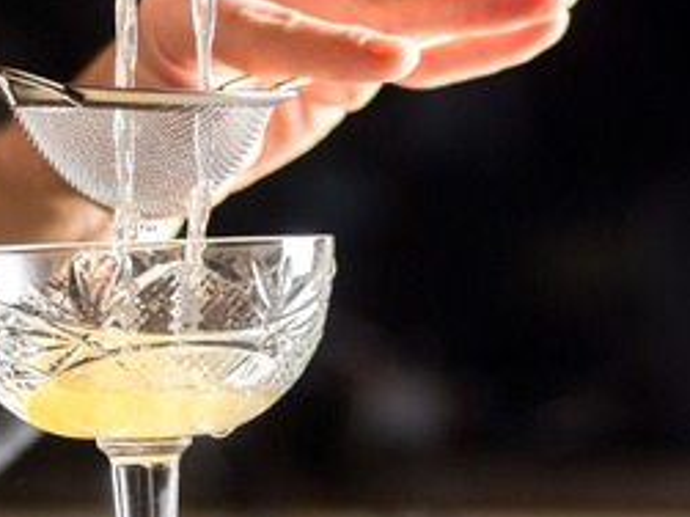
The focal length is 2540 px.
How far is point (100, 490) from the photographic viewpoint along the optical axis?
3.36 meters

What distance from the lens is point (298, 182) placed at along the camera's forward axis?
357cm

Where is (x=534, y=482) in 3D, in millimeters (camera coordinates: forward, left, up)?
(3182, -237, -280)

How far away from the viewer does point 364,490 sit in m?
3.36

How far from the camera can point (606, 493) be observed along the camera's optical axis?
10.1ft

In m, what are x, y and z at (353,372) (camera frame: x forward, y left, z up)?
(3.42, -0.01, -0.15)

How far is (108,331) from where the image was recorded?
83 cm

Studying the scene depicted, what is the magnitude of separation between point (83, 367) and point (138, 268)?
0.04m

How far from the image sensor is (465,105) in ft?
11.5

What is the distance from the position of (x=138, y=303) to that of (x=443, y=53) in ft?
0.77

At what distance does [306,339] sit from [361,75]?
108mm

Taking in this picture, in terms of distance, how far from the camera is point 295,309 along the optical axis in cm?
85

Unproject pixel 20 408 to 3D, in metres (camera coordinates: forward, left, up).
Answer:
(0.88, 0.11, -0.05)

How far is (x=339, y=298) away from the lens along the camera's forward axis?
3.46 m

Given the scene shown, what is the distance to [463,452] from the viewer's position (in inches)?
135
